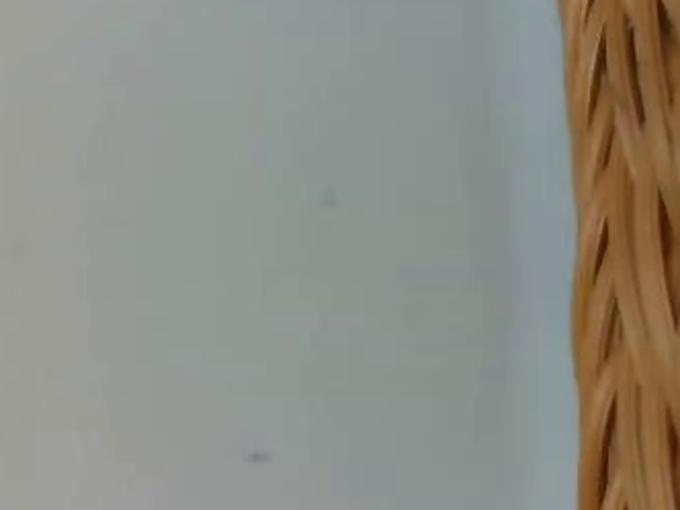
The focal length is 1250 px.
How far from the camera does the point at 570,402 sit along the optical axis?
36.5 cm

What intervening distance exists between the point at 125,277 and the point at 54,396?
0.114 feet

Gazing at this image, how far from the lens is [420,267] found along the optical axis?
0.352 m

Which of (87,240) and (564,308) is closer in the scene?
(87,240)

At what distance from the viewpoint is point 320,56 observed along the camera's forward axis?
0.353 metres

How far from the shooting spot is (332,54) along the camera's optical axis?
0.355 meters

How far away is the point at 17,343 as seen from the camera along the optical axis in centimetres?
29.6

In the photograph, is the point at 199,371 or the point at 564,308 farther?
the point at 564,308

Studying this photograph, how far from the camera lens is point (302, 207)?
33.9cm

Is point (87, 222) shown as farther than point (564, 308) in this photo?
No

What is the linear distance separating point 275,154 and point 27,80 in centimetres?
6.7

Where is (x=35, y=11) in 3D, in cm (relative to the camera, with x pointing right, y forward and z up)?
(-7.6, 31.8, 6.0)

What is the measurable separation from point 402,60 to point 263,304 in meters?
0.087

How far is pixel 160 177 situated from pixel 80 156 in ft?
0.068

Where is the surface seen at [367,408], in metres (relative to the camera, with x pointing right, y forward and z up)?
(0.007, 0.335, -0.041)

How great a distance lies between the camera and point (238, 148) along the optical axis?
0.335 meters

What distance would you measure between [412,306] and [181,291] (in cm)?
6.8

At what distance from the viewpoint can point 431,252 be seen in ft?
1.165

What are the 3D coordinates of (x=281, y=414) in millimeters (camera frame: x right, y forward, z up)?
(-15, 323, -41)

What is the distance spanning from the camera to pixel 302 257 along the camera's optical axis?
1.101ft

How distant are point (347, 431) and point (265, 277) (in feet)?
0.151
